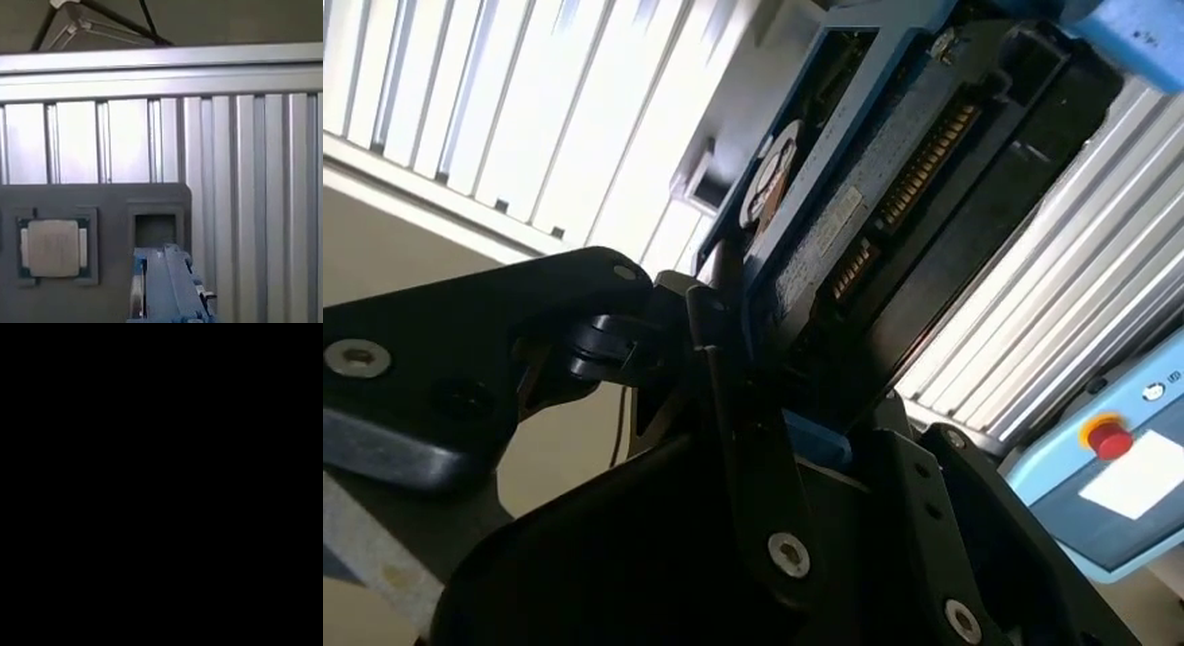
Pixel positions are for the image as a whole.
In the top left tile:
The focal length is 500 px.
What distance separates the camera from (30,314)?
1.195 ft

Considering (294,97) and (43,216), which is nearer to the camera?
(43,216)

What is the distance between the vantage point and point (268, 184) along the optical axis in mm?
386

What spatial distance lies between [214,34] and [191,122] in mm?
870

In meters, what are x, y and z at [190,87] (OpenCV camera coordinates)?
(0.021, -0.055, 0.384)

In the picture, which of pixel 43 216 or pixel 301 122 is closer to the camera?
pixel 43 216

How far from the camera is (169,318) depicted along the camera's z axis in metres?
0.149

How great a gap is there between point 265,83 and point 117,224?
0.504 ft

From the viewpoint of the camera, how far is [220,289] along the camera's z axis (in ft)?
1.223

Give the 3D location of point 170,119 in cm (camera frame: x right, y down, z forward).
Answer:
(0.6, -3.1, 38.3)

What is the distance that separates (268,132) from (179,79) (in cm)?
7.8

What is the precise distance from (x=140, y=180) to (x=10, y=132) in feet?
0.342

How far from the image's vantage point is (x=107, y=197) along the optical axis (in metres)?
0.370

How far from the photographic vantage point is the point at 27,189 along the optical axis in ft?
1.201

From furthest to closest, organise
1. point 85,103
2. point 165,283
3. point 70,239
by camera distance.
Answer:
point 85,103 → point 70,239 → point 165,283

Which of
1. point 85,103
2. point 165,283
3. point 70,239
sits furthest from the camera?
point 85,103

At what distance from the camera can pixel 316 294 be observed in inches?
15.25

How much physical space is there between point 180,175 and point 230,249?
2.70 inches

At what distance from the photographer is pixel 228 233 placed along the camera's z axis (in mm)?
382

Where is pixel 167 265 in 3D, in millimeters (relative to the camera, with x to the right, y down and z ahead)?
(3, 44, 206)

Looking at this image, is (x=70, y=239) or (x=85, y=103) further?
(x=85, y=103)

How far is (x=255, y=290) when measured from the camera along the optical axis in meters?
0.382

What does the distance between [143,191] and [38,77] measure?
11.7cm
